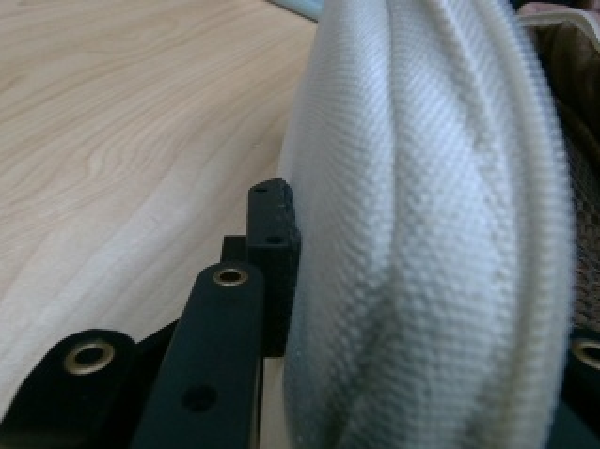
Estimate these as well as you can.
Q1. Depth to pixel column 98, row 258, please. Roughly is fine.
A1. 17 cm

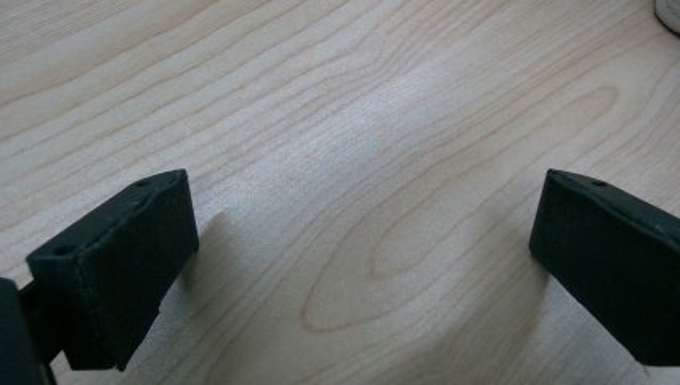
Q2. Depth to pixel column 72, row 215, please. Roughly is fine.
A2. 10 cm

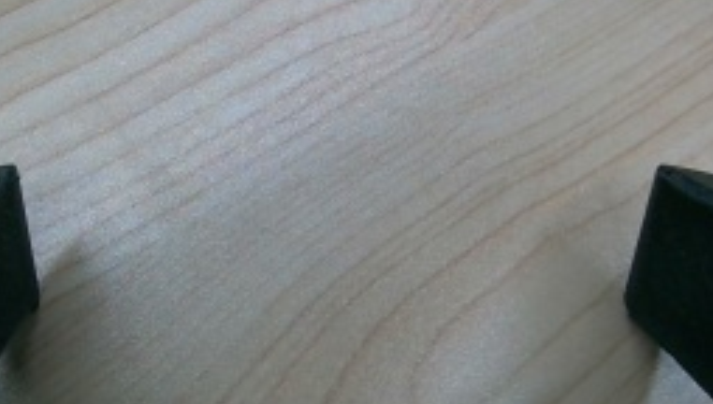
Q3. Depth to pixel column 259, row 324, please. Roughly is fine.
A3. 9 cm

